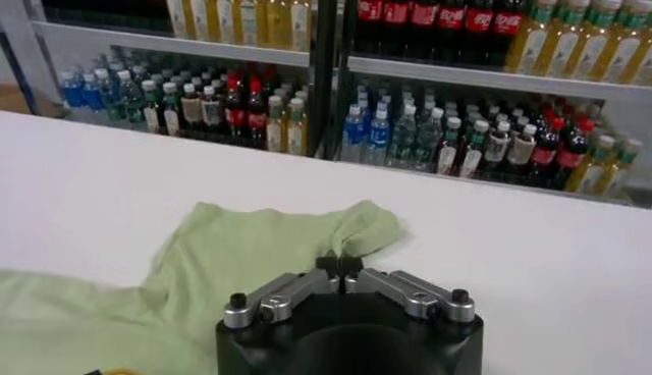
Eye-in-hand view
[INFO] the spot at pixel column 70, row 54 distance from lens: 111.3 centimeters
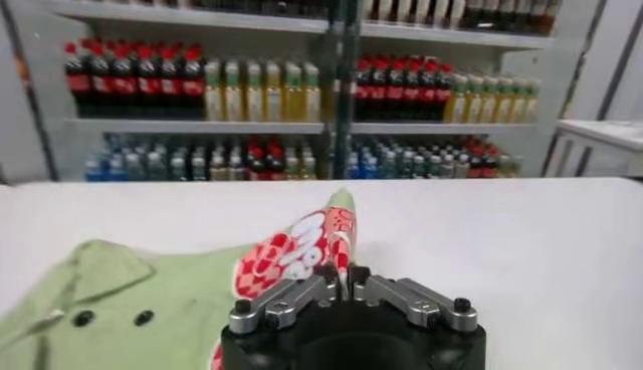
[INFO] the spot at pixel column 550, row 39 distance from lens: 136.4 centimeters
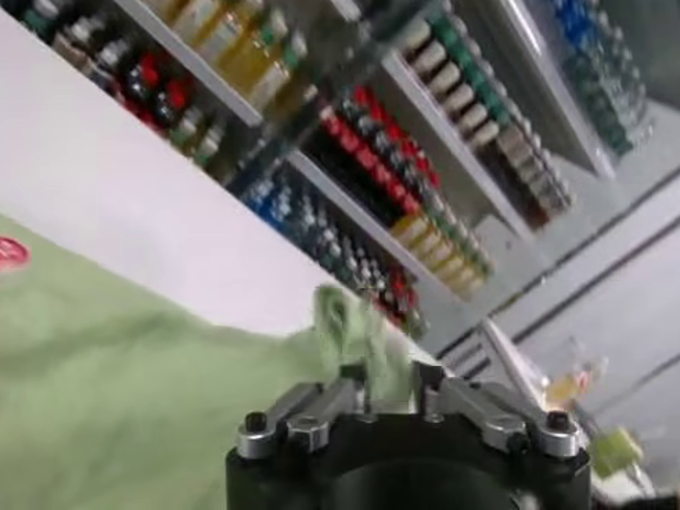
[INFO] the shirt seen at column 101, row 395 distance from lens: 23.9 centimeters
